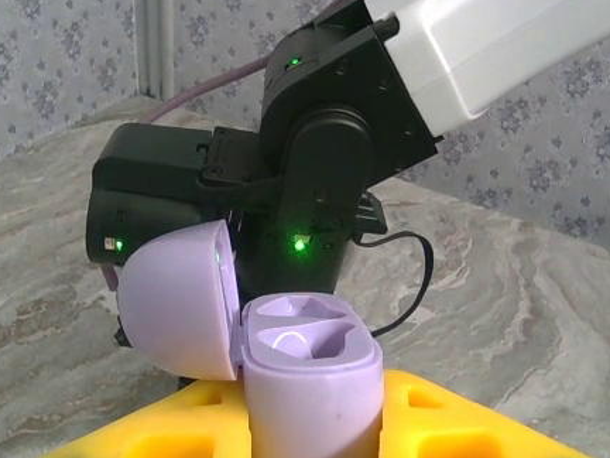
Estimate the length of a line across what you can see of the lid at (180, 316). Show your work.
Real span ~ 2.0 cm
Edge pixels: (169, 233), (188, 376)
Span in pixels = sqrt((188 - 169)**2 + (376 - 233)**2) = 144 px
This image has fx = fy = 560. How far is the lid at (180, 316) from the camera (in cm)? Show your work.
Depth = focal length * real span / span in pixels = 560 * 2.0 / 144 = 7.8 cm
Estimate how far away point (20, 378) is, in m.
0.405
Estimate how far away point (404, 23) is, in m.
0.208
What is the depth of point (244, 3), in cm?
77.3
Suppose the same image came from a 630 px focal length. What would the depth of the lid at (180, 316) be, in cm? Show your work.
Depth = focal length * real span / span in pixels = 630 * 2.0 / 144 = 8.8 cm
